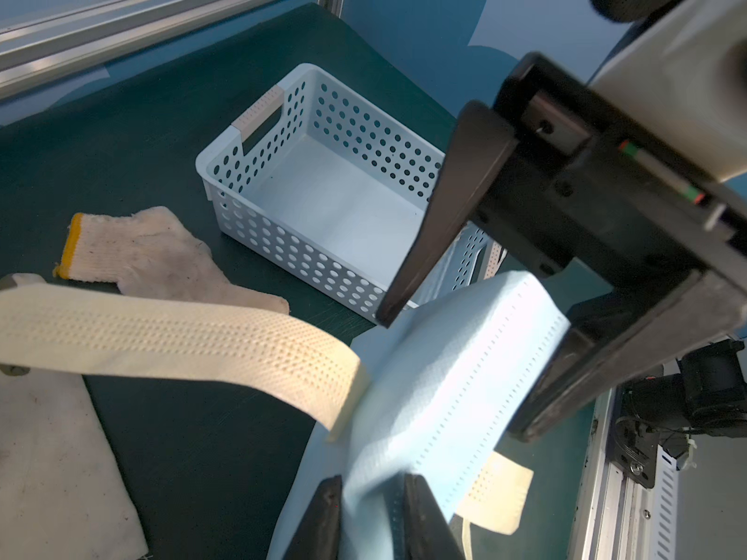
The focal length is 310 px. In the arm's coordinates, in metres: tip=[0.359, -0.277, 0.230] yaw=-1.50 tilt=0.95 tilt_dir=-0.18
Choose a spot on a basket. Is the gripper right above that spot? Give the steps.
Basket: at (324, 193)
Where the gripper would land: (377, 482)
Error right in the picture: about 0.002 m
Error up in the picture: about 0.294 m
Picture right, in the arm's axes = (cos(yaw), sin(yaw)) = (cos(-1.50), sin(-1.50)) = (0.071, -0.997)
Picture up, in the arm's axes = (-sin(yaw), cos(yaw)) = (0.997, 0.071)
Move = error right * picture right + error up * picture up = 0.002 * (0.071, -0.997) + 0.294 * (0.997, 0.071) = (0.293, 0.019) m
New position = tip + move = (0.359, -0.277) + (0.293, 0.019) = (0.652, -0.258) m
Length of the move = sqrt(0.293^2 + 0.019^2) = 0.294 m
Lined up (within 0.02 m)? 0.294 >= 0.02, so no
